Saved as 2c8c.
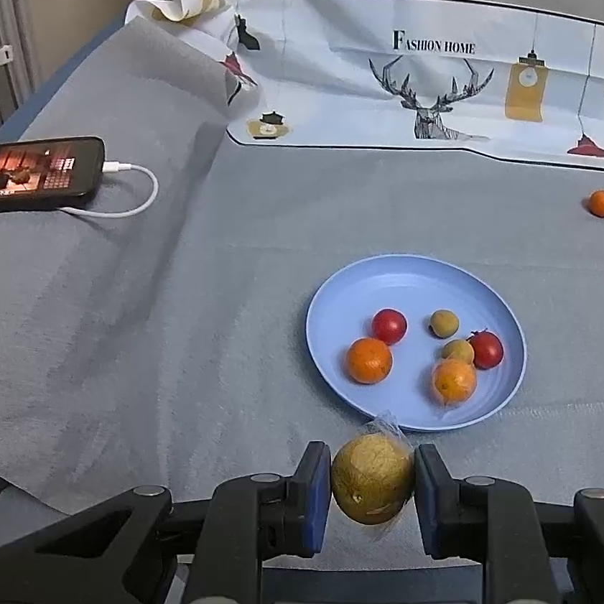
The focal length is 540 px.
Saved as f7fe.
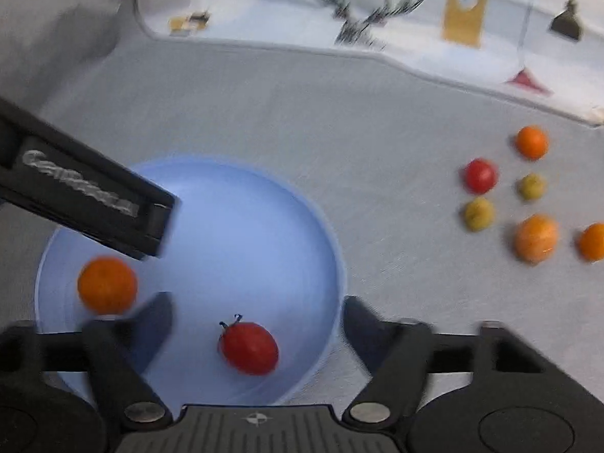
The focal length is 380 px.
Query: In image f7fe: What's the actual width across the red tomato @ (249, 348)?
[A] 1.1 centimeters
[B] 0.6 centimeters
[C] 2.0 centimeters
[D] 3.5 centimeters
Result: D
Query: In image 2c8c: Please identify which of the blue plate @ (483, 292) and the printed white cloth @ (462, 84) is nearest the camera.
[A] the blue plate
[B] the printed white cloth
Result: A
